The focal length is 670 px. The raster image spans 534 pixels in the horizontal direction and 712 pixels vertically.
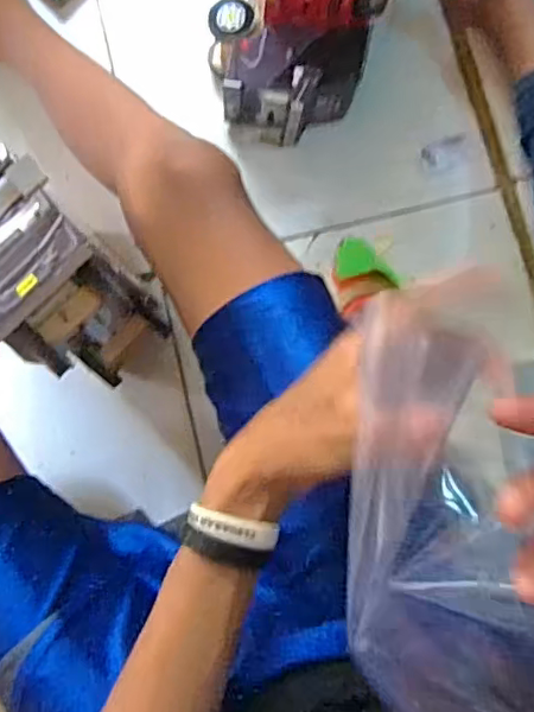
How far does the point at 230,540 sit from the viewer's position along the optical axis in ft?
1.271

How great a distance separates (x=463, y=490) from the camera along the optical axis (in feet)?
1.124

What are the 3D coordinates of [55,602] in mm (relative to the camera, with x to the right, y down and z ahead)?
(-152, 167, 470)

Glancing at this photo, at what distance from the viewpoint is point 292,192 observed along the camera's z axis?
2.535 feet

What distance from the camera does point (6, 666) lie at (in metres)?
0.452

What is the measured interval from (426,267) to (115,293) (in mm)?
422

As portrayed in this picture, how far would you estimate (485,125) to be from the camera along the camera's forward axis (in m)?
0.779

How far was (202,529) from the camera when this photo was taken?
38.5cm

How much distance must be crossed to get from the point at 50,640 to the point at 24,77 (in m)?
0.553

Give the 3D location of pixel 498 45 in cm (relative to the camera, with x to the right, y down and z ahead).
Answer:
(24.1, -33.8, 72.9)

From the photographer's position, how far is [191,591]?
1.267 feet

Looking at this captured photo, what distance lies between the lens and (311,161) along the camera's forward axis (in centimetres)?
76.8

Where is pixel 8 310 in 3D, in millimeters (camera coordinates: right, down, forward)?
(-165, -31, 399)

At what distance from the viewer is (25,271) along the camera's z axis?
40.3cm

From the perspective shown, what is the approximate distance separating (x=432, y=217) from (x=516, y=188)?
0.292 ft
